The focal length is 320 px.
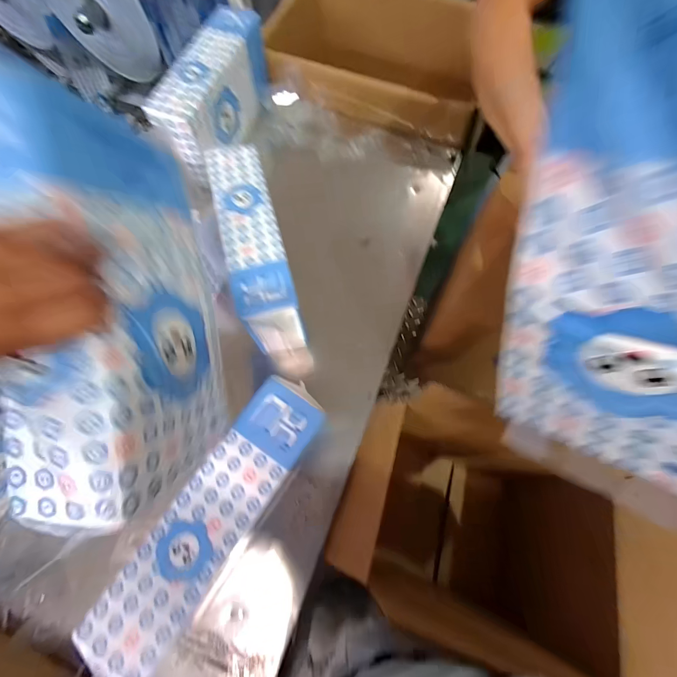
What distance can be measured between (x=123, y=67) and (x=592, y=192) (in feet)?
6.55

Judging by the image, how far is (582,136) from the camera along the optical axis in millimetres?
159

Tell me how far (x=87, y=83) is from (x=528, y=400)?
7.513 ft

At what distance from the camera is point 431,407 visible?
1.968 feet

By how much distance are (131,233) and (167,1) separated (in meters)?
1.40

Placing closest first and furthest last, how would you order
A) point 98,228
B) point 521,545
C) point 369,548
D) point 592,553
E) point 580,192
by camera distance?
point 580,192 → point 98,228 → point 369,548 → point 592,553 → point 521,545

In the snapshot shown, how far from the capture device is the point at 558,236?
7.66 inches

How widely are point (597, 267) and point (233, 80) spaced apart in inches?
29.66

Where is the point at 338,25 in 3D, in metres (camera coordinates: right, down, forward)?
(0.001, -0.914, 0.936)

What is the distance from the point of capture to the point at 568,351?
0.24m

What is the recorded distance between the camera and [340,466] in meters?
0.52

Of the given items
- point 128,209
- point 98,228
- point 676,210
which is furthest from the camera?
point 128,209

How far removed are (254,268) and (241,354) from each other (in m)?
0.20

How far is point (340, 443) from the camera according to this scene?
53.6 centimetres

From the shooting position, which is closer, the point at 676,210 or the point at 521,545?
the point at 676,210

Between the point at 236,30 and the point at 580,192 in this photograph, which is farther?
the point at 236,30

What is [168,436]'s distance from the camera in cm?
25.3

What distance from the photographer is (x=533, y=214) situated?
196 mm

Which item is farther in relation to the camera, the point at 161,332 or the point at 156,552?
the point at 156,552

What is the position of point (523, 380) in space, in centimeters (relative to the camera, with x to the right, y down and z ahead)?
(16.3, 3.7, 28.3)

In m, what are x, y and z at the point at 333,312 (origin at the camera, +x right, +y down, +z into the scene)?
(-0.012, -0.068, 0.852)

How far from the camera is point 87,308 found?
194mm

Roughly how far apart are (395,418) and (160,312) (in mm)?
387
